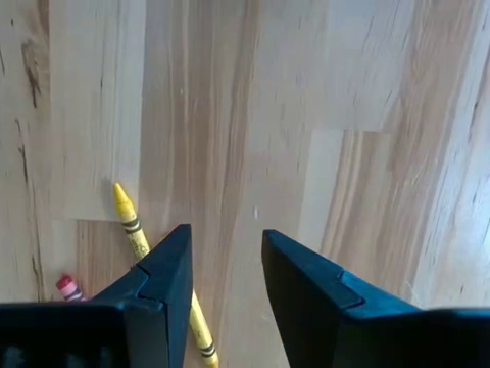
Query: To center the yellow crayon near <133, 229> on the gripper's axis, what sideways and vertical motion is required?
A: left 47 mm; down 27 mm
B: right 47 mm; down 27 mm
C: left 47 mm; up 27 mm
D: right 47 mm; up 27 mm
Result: A
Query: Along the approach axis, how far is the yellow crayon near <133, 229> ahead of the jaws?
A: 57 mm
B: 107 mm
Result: A
